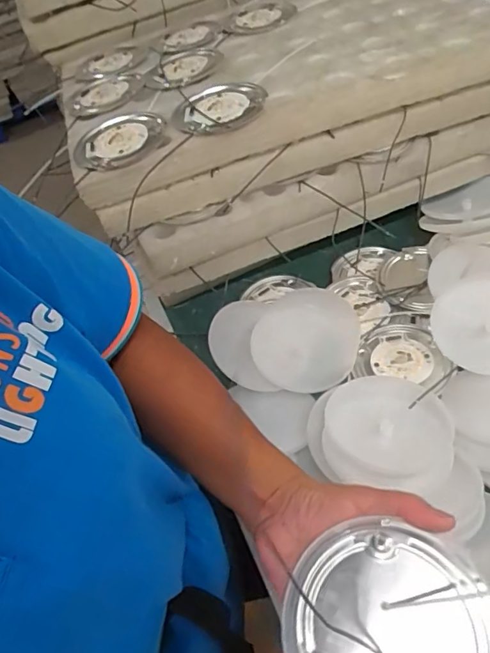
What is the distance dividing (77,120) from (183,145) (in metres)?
0.176

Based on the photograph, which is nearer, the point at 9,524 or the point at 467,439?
the point at 9,524

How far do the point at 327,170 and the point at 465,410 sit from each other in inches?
12.30

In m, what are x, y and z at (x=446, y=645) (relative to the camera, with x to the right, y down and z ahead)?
(0.099, 0.156, 0.239)

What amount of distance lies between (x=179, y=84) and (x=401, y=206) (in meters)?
0.322

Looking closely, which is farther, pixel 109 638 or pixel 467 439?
pixel 467 439

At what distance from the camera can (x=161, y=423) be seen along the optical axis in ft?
1.145

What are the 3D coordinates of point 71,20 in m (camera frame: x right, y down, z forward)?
(-0.267, -0.473, 0.753)

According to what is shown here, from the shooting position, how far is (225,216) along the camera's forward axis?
556 millimetres

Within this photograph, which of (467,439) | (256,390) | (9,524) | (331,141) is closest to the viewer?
(9,524)

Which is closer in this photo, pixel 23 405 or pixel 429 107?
pixel 23 405

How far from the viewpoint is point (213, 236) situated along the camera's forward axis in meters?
0.560

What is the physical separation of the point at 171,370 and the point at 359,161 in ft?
1.201

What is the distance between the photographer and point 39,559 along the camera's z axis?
0.667ft

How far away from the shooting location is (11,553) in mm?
196

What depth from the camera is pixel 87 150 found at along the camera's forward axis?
1.789 ft

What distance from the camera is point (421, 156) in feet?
1.974

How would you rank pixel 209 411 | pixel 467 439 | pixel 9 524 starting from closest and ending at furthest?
pixel 9 524
pixel 209 411
pixel 467 439

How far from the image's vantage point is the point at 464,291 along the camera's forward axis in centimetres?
50.3

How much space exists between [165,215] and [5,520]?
418mm

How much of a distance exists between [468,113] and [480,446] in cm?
39.9

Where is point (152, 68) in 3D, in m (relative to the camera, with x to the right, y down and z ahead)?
(-0.124, -0.345, 0.653)

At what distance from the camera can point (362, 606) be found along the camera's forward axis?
26.0 cm
